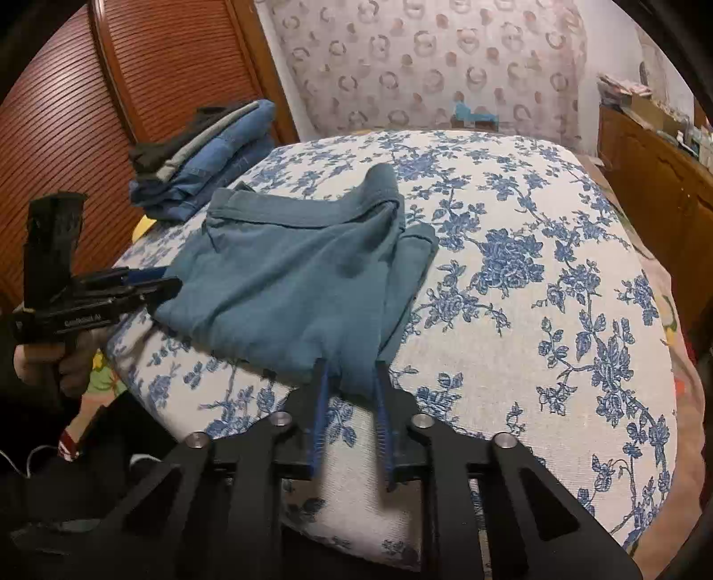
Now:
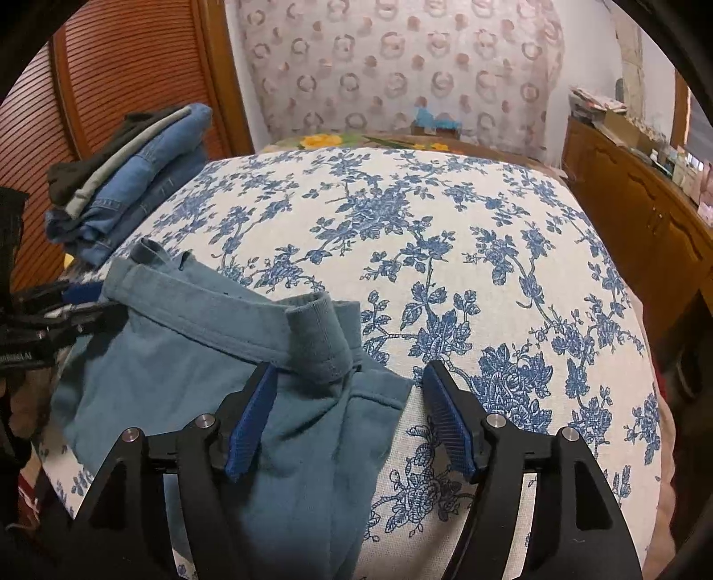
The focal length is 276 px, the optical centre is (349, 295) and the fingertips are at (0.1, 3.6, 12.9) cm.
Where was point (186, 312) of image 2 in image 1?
[282, 212]
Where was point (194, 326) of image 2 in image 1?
[289, 218]
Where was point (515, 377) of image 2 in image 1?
[513, 244]
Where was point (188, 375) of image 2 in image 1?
[286, 245]
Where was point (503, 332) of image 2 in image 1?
[503, 222]
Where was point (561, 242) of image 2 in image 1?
[556, 181]
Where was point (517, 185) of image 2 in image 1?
[525, 149]
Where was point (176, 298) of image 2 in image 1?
[274, 205]
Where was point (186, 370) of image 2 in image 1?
[285, 244]
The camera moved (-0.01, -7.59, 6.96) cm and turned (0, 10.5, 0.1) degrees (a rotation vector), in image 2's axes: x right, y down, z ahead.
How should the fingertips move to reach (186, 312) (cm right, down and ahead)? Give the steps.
In image 1: (282, 212)
Lens distortion: too large to triangulate
Estimated depth ≈ 12.9 cm
Right of the camera ≈ -8.8 cm
Down from the camera ≈ 0.9 cm
From the fingertips = (right, down, depth) − fingertips = (-8.8, 0.9, 12.9) − (0.1, 3.6, 12.9) = (-8.9, -2.7, 0.0) cm
Is that point where the fingertips would close? no
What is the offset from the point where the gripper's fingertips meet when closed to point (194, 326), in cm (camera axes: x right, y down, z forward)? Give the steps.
In image 1: (289, 218)
Lens distortion: too large to triangulate
Estimated depth ≈ 12.7 cm
Right of the camera ≈ -8.1 cm
Down from the camera ≈ 1.6 cm
From the fingertips = (right, down, depth) − fingertips = (-8.1, 1.6, 12.7) − (0.1, 3.6, 12.9) = (-8.2, -2.0, -0.2) cm
Is that point where the fingertips would close? no
